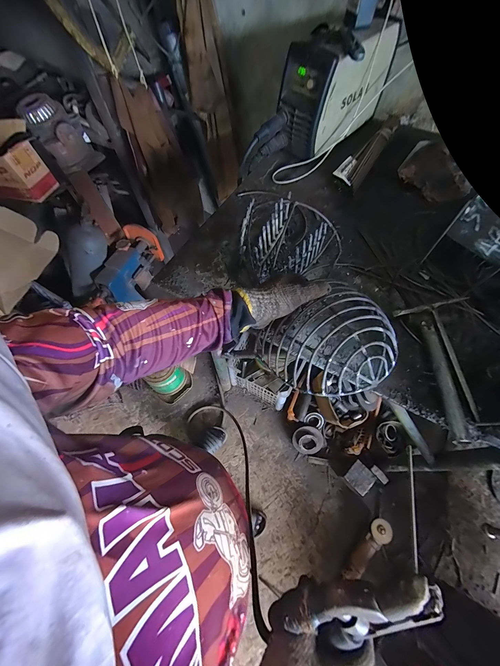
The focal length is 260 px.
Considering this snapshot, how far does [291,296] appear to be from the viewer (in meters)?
0.42

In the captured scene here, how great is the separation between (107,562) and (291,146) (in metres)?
0.91

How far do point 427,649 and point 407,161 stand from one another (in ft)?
5.15

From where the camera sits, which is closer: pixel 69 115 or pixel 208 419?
pixel 69 115

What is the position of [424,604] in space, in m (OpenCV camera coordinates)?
(0.161, 0.251, 0.242)

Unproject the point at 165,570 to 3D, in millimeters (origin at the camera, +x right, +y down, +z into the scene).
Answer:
(-73, 204, 226)

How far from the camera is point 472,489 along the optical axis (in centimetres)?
112.9

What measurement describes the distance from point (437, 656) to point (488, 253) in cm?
131.0

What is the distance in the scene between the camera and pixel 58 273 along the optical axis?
3.963 feet

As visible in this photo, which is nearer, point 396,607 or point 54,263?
point 396,607

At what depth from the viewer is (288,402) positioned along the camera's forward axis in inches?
48.86

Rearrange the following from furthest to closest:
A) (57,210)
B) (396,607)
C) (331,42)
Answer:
(57,210)
(331,42)
(396,607)

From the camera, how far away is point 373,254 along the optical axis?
0.61 metres

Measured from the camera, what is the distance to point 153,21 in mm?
838

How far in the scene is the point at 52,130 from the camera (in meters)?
0.87

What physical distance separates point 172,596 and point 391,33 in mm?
1143

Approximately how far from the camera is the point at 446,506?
3.560ft

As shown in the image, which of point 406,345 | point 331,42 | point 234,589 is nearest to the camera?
point 234,589

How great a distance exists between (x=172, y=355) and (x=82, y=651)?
26.1cm

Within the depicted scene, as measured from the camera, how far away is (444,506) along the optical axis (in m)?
1.08

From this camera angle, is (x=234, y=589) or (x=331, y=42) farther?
(x=331, y=42)

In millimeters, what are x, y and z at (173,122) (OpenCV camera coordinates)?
(-307, -840, 1047)

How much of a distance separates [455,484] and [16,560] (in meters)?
1.52
